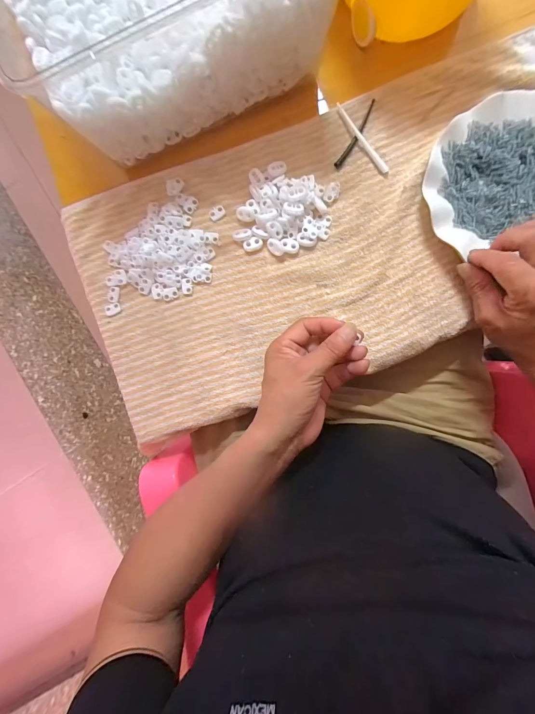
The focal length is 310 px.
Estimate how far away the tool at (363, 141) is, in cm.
34.3
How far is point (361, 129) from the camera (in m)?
0.344
